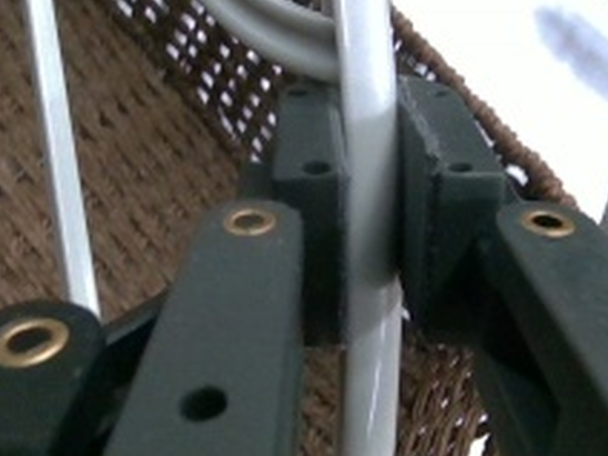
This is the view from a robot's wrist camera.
estimated depth of pixel (354,24): 0.10 metres
estimated depth of pixel (93,394): 0.06 metres
estimated depth of pixel (497,81): 0.46 metres
estimated depth of pixel (219,130): 0.30 metres
estimated depth of pixel (517,242): 0.08 metres
estimated depth of pixel (595,121): 0.52 metres
